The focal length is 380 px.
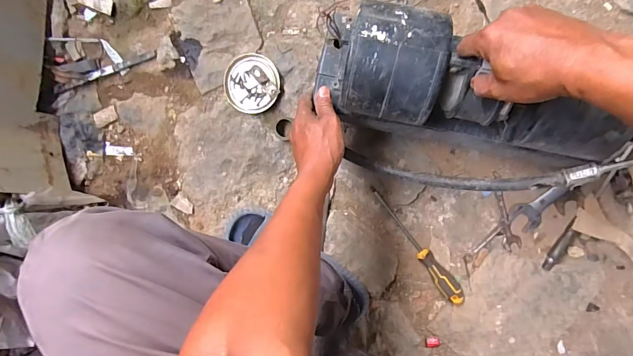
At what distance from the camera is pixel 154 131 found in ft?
2.439

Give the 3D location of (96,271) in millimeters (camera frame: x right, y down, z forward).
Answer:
(-160, 68, 278)

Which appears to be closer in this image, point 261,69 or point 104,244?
point 104,244

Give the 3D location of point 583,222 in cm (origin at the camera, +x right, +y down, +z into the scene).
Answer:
(43.8, 7.2, 62.6)

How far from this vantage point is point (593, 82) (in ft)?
0.916

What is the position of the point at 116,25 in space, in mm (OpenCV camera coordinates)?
(-388, -295, 742)

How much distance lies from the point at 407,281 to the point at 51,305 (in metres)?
0.569

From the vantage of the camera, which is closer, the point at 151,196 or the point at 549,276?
the point at 549,276

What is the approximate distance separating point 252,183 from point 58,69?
17.57 inches

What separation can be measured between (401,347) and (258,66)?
0.573 m

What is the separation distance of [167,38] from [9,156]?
1.123ft

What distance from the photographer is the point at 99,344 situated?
27.2cm

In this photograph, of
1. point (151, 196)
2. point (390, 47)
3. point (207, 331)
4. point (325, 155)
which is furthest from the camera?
point (151, 196)

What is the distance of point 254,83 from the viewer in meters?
0.695

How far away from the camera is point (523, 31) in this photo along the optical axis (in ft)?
1.045

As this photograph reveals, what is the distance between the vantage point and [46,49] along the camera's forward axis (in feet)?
2.422

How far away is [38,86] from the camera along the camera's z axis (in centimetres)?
72.5

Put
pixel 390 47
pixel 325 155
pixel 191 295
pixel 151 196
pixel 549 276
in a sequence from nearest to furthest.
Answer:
pixel 191 295 < pixel 390 47 < pixel 325 155 < pixel 549 276 < pixel 151 196

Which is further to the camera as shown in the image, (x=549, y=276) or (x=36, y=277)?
(x=549, y=276)

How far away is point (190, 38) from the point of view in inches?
28.18

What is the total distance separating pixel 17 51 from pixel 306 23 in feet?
1.742

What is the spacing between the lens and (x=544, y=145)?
43.0 cm

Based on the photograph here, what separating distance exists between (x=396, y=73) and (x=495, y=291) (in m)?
0.471
